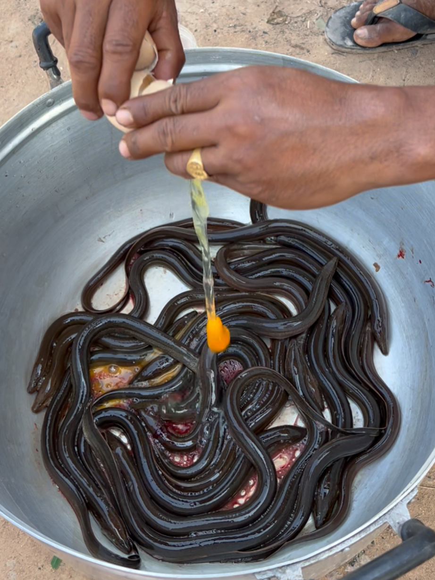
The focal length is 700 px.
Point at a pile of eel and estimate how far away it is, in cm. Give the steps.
Position in the image: (219, 405)
Edge pixels: (71, 506), (370, 277)
Size in the image = sqrt((370 - 71)^2 + (506 - 277)^2) = 377 px
True size ≈ 34.7 cm
Distance = focal length * true size / size in the image = 700 * 34.7 / 377 = 64.4 cm
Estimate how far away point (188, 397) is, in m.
0.641
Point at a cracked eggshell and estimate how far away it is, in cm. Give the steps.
Position in the image: (144, 76)
Edge pixels: (124, 131), (150, 34)
Size in the image = sqrt((150 - 124)^2 + (131 - 34)^2) = 100 px
True size ≈ 6.5 cm
Distance = focal length * true size / size in the image = 700 * 6.5 / 100 = 45.5 cm
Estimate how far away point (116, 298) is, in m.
0.727
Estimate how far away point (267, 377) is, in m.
0.640
